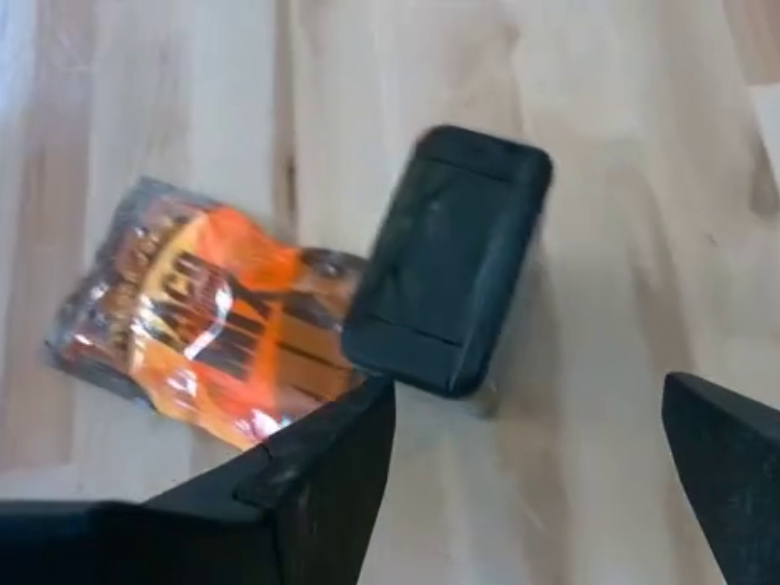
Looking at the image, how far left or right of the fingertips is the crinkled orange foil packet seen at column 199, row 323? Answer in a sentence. The left/right gap between the gripper fingers and the crinkled orange foil packet seen at column 199, row 323 measures 103 mm left.
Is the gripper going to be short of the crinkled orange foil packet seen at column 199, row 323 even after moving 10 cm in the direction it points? No.
